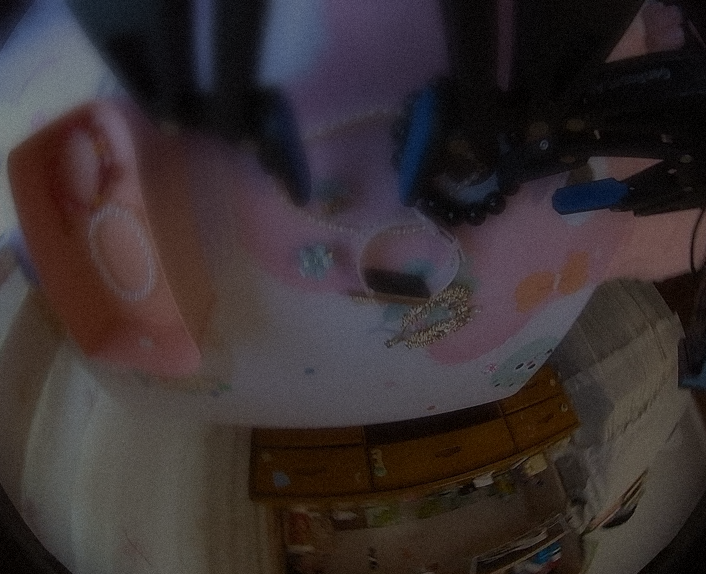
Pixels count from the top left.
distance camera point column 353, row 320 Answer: 8.3 inches
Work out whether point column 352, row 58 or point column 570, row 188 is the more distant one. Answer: point column 570, row 188
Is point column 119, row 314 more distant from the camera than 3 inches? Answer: yes
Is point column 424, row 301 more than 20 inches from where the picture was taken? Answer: no
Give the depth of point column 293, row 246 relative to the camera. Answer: 6.5 inches
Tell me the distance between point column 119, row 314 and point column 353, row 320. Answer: 8.1 inches
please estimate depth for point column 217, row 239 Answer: 6.1 inches
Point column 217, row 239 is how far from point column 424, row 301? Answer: 5.4 inches
